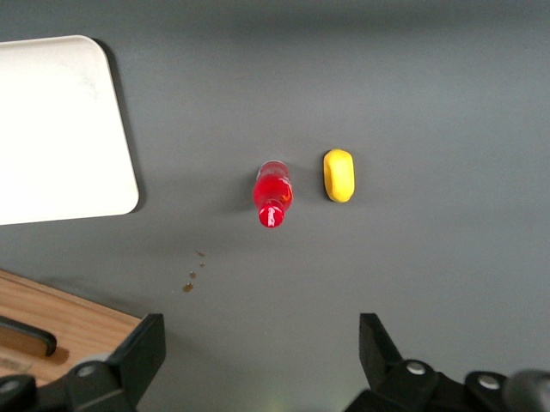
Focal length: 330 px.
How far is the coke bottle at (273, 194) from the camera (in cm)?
41.5
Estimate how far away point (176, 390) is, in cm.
67.2
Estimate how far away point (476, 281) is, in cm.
59.6
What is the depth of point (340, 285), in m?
0.595
